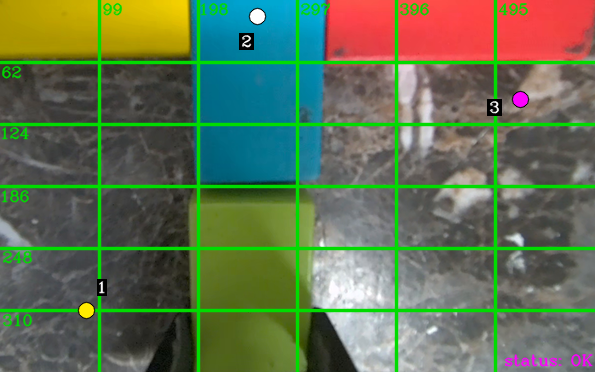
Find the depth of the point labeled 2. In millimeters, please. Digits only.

67

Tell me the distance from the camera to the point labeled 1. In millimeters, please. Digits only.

94

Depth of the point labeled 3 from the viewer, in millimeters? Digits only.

101

